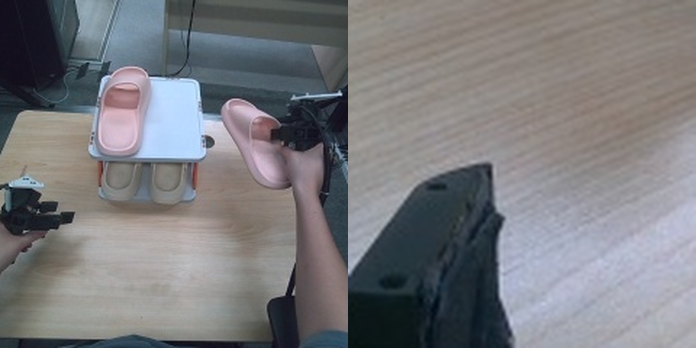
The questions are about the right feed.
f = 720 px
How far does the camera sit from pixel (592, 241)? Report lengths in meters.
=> around 0.158 meters
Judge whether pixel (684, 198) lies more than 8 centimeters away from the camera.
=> yes
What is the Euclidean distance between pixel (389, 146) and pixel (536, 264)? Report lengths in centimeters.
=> around 4.2 centimeters
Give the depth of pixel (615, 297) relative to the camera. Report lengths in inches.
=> around 6.0 inches
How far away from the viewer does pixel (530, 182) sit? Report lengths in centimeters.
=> around 16.2 centimeters
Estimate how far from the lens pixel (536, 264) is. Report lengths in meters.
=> around 0.154 meters
